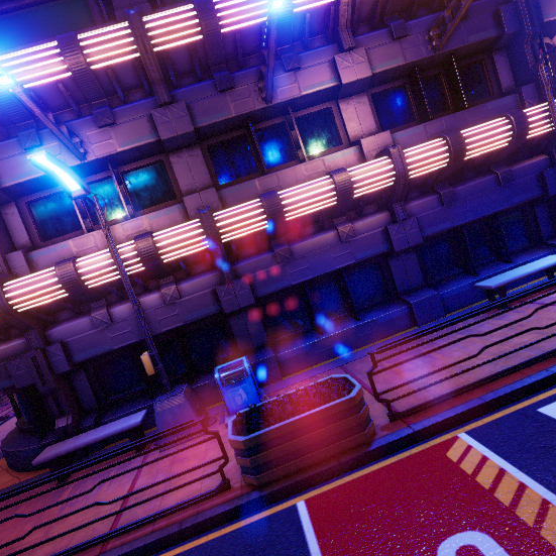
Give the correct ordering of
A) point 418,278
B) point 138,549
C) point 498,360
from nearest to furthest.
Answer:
1. point 138,549
2. point 498,360
3. point 418,278

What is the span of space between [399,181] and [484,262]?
434cm

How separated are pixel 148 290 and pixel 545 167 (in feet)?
39.1

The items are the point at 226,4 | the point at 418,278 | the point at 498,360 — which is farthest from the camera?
the point at 418,278

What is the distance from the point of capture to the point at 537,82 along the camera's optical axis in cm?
960

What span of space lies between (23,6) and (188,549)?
41.7 feet

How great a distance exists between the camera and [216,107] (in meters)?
8.51

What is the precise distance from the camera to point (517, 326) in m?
7.34

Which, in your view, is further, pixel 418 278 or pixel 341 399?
pixel 418 278

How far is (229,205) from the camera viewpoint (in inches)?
338

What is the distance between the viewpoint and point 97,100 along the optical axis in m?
8.12

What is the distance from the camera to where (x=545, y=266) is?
8.55 metres

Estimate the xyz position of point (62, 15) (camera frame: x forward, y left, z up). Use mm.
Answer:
(8593, 5728, 6925)

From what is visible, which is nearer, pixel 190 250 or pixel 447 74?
pixel 190 250

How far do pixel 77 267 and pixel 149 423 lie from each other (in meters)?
4.42

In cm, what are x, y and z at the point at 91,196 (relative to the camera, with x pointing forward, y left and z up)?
(875, 513, 223)

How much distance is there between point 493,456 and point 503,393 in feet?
4.23

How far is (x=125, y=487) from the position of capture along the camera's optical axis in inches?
234

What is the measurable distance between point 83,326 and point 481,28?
13.6 metres

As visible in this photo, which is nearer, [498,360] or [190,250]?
[498,360]

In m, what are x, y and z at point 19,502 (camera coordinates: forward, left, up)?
(4.52, 3.83, -3.32)

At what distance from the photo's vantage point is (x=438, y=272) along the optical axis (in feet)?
33.7

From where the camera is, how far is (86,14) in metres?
8.68
